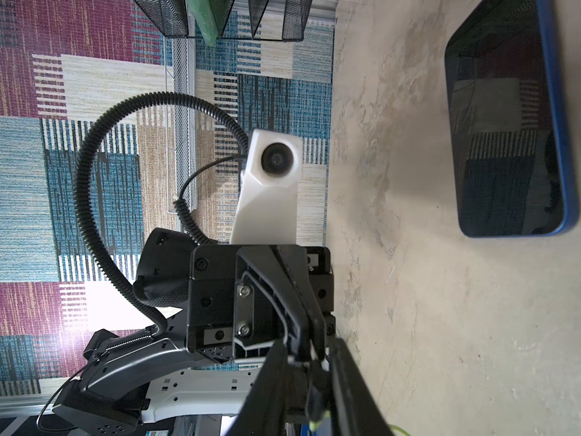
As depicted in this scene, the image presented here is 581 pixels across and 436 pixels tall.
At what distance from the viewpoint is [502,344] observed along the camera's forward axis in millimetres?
153

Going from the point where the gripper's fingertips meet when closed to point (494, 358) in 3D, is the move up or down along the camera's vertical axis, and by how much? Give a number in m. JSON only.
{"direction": "down", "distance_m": 0.040}

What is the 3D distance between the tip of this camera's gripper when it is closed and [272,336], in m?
0.052

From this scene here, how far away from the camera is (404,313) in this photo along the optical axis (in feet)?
0.893

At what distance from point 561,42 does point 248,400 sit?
21.2cm

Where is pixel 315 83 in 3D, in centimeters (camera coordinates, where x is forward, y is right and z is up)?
(68.2, 7.2, 35.4)

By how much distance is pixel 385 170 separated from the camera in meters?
0.319

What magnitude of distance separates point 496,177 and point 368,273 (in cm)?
24.7

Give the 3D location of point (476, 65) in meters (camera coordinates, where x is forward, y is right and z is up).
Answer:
(0.166, 0.135, 0.103)

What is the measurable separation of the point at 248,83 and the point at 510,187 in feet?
2.189

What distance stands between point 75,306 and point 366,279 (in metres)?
0.809

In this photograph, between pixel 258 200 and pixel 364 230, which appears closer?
pixel 258 200

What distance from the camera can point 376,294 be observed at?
347 mm

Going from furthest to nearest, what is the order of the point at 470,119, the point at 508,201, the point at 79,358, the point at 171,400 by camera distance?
1. the point at 79,358
2. the point at 171,400
3. the point at 470,119
4. the point at 508,201

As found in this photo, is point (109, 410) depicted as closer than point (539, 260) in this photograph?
No

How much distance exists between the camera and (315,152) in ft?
2.344

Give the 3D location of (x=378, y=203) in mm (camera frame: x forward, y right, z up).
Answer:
(342, 127, 19)

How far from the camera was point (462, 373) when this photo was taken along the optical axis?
0.608ft

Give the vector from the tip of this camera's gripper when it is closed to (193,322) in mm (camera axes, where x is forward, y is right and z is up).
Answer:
(69, -70, -14)

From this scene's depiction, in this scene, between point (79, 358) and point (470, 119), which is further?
point (79, 358)

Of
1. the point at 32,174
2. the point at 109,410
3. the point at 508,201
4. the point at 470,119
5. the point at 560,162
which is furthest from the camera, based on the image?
the point at 32,174

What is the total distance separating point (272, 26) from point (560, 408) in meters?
0.778

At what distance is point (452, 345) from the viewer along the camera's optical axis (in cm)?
19.8

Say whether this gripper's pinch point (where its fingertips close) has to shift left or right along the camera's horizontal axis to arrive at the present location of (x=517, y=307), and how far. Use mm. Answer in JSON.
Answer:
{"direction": "right", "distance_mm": 134}

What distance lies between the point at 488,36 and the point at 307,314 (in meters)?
0.207

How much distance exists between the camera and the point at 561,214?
0.378ft

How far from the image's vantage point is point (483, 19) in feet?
0.521
